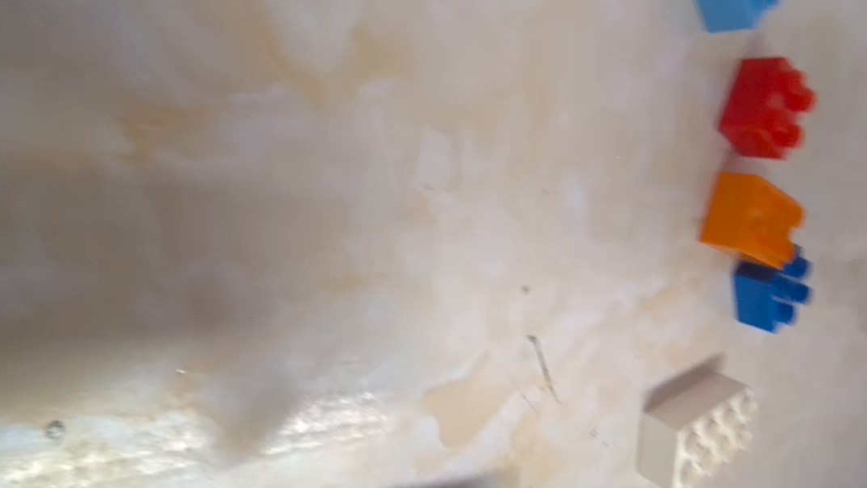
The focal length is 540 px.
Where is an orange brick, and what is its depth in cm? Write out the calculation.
Pixel: (755, 215)
Endpoints: (710, 205), (793, 230)
Size in the image = √((793 - 710)² + (230 - 205)²) = 87 px
True size ≈ 4.1 cm
Depth = focal length × true size / size in the image = 540 × 4.1 / 87 = 25.4 cm
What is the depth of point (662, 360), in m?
0.250
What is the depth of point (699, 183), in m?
0.237
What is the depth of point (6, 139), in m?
0.098
